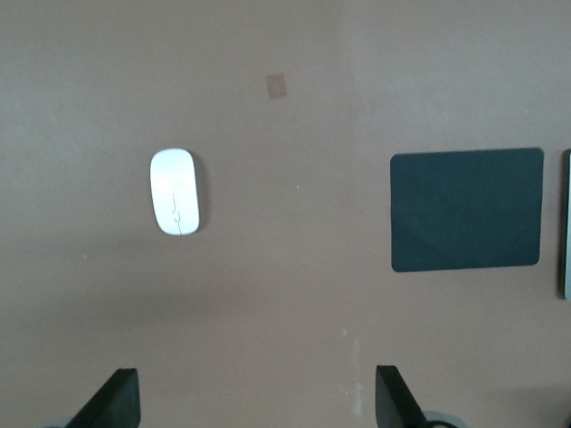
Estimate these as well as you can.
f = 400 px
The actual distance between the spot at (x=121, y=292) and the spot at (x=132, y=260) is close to 0.050 m.
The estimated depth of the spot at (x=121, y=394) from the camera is 0.133 m.
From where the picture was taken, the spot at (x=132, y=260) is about 0.547 m away.
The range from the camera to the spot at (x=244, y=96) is 0.512 m.
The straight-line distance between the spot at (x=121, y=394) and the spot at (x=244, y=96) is 0.434 m.
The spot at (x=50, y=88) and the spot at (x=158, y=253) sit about 0.252 m from each other.
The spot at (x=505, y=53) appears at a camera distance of 0.506 m.
